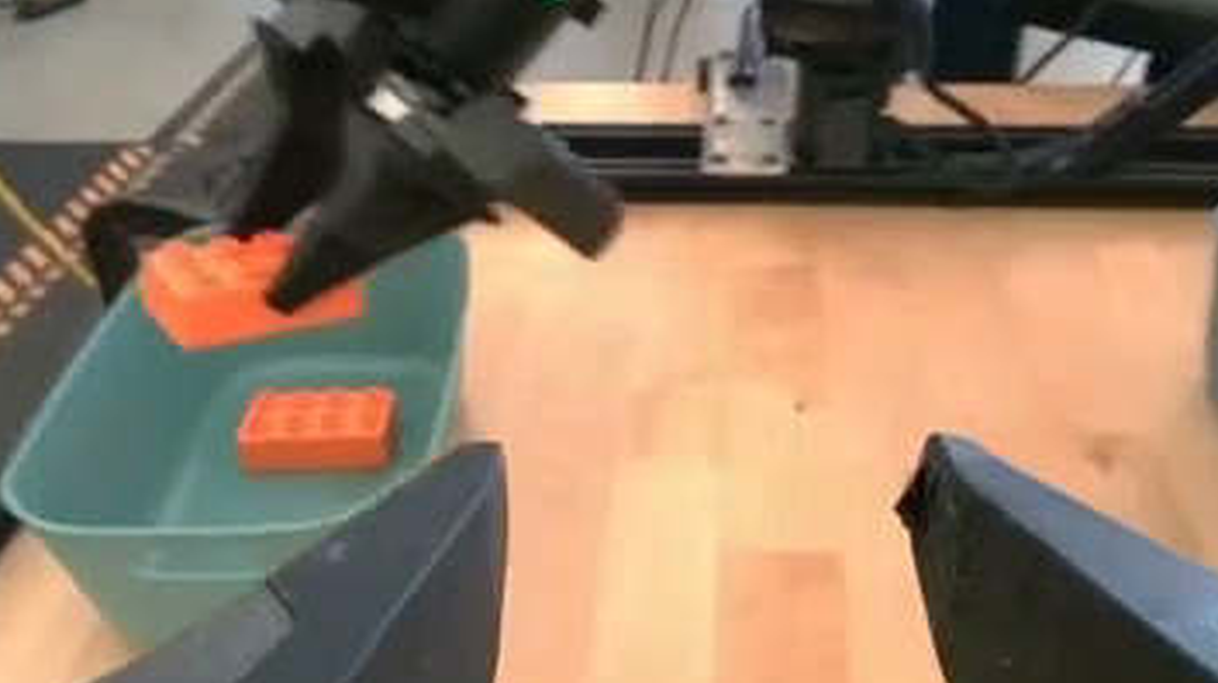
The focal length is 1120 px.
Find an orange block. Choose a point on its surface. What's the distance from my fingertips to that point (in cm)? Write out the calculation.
Where the fingertips would meet: pixel (709, 510), depth ≈ 11.0 cm
Orange block: pixel (315, 429), depth ≈ 49.3 cm
Ahead = object depth - fingertip depth = 49.3 - 11.0 = 38.3 cm
Right of the fingertips ≈ -13.8 cm
Down from the fingertips ≈ 3.2 cm
Distance = √(ahead² + right² + down²) = √(38.3² + (-13.8)² + 3.2²) = 40.8 cm
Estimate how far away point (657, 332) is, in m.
0.58
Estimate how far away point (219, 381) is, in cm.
53.4
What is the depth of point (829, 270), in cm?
61.4
